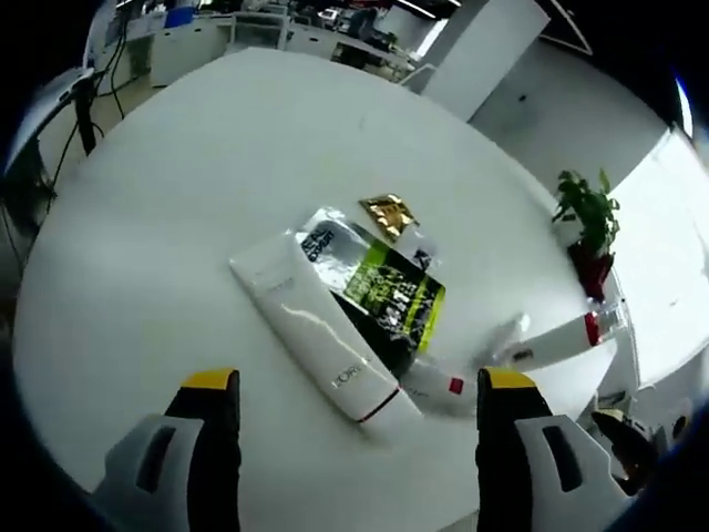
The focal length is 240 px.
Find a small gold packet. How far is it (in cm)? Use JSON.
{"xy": [388, 210], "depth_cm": 28.1}
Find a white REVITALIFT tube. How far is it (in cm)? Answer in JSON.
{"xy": [274, 270], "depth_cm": 18.1}
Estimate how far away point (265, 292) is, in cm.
16.9
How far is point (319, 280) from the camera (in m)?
0.182
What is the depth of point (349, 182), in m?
0.283
